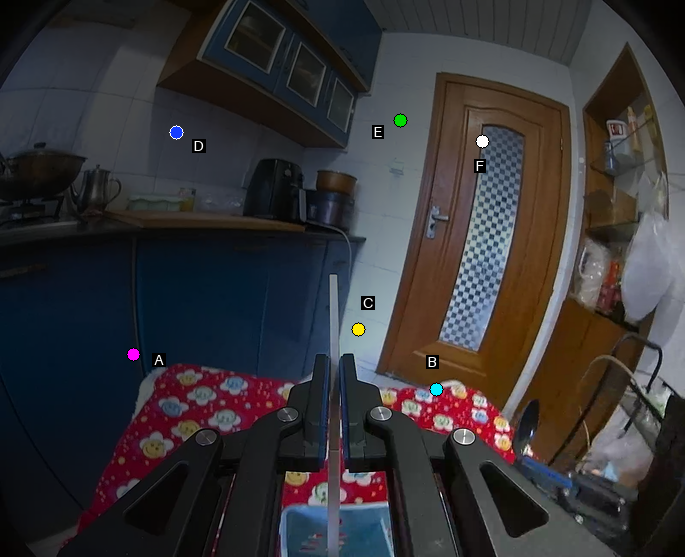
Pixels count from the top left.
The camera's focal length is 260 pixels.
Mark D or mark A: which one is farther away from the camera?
mark D

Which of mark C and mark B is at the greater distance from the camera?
mark C

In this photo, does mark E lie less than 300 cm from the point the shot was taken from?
Yes.

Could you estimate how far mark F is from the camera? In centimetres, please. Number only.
112.8

